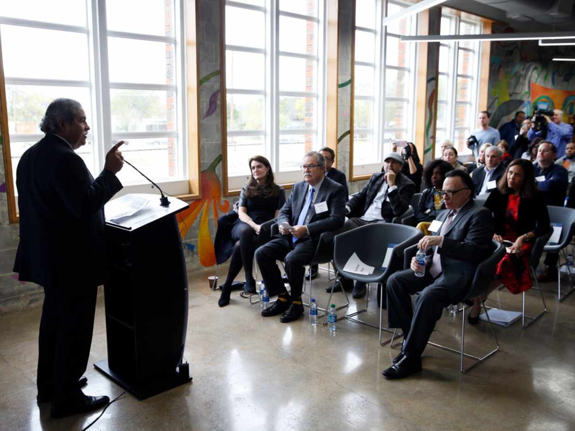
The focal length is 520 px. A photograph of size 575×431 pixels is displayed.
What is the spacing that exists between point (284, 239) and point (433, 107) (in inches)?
233

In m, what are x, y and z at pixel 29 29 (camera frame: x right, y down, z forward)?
(-2.37, -1.71, 4.84)

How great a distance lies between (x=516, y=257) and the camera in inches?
161

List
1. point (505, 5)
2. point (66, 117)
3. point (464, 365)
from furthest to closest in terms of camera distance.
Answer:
point (505, 5) → point (464, 365) → point (66, 117)

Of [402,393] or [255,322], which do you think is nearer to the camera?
[402,393]

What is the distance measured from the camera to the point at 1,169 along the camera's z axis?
4.48 meters

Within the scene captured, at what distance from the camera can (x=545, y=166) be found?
586cm

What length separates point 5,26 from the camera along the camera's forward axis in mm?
4682

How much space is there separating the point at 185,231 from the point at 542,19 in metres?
7.46

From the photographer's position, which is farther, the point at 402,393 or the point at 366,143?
the point at 366,143

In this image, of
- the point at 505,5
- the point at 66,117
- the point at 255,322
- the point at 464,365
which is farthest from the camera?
the point at 505,5

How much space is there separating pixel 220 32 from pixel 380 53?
11.5 feet

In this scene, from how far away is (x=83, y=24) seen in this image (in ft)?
17.0

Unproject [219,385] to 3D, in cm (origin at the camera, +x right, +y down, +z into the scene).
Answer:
(-44, 108, 334)

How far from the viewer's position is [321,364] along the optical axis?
3661mm

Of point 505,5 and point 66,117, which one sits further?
point 505,5

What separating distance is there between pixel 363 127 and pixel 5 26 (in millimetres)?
5392

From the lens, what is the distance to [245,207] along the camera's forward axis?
5217mm

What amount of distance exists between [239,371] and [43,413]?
1.20 m

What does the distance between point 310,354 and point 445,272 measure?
114 cm

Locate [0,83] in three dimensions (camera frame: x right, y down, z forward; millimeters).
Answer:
(-2386, -1097, 4373)

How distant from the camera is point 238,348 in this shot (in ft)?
12.9

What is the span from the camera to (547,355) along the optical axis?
3838 millimetres
